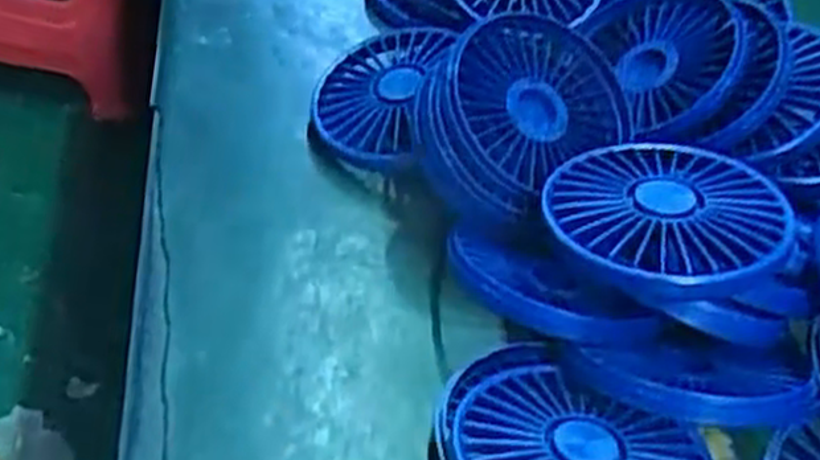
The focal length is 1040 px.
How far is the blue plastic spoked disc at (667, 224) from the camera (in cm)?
39.6
